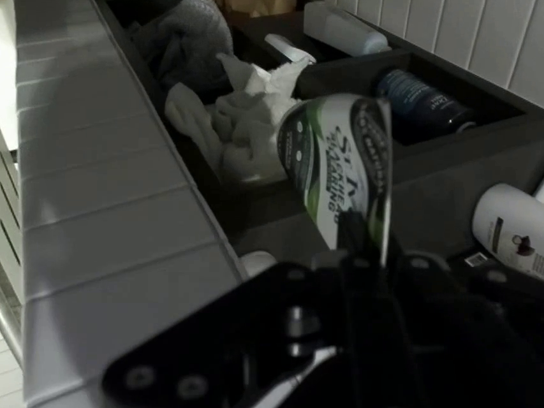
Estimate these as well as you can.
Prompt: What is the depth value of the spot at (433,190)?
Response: 0.485 meters

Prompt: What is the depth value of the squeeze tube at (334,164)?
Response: 0.159 meters

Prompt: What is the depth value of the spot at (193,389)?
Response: 0.087 meters

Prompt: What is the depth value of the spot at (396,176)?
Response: 0.465 meters

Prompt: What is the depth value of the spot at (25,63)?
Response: 0.649 meters

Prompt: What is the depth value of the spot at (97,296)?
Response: 0.308 meters

